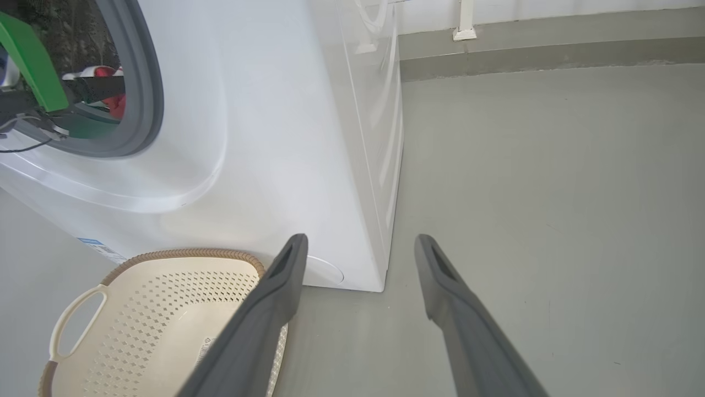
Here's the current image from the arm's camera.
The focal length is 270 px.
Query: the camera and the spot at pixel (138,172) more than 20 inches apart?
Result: No
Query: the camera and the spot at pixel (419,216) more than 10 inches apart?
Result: Yes
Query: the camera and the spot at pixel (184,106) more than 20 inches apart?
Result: No
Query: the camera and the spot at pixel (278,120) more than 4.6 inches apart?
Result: Yes
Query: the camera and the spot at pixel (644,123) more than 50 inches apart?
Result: No
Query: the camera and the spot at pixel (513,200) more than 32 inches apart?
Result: No
